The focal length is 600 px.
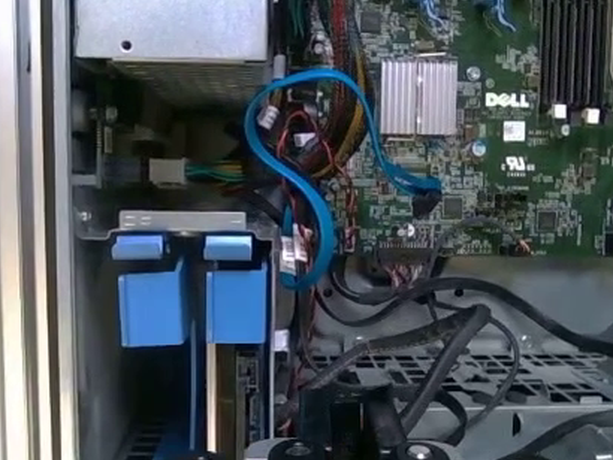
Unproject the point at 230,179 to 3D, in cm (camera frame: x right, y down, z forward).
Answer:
(-3.6, -2.4, 28.2)

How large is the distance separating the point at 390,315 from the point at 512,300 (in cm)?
7.5

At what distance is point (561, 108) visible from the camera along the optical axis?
0.333 metres

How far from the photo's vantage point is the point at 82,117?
0.212m

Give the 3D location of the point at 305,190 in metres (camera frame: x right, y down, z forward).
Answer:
(0.000, -0.016, 0.241)

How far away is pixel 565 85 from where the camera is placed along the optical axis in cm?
34.6

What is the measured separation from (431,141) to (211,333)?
0.639ft

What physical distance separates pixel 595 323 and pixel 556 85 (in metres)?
0.152

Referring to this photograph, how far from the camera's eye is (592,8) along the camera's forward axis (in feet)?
1.139

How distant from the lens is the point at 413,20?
0.339 meters

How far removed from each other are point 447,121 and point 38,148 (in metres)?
0.239

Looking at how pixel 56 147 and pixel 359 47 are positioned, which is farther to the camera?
pixel 359 47

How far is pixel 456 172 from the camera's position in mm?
350

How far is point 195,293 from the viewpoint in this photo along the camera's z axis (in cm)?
22.6

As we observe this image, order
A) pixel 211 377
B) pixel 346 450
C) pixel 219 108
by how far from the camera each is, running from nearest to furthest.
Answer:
pixel 346 450
pixel 211 377
pixel 219 108

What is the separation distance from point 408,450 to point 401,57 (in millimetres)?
270

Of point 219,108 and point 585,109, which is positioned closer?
point 219,108

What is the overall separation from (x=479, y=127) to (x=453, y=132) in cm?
1.8

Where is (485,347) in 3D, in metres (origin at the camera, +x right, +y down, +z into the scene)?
(0.112, 0.073, 0.371)

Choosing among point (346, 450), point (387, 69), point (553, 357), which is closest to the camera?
point (346, 450)

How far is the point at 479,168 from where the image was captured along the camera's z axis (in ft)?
1.152

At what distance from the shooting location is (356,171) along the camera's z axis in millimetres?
344

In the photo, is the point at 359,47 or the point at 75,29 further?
the point at 359,47
